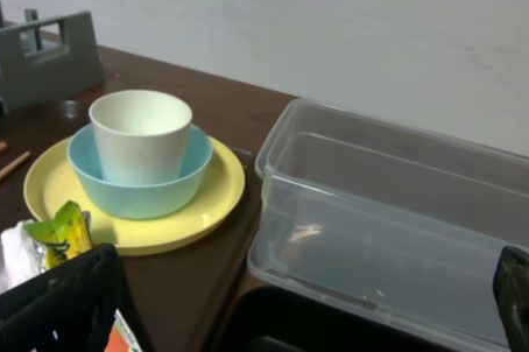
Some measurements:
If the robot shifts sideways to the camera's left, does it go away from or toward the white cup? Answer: toward
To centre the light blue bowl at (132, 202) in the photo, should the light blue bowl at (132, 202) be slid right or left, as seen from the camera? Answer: right
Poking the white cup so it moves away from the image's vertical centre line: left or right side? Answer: right
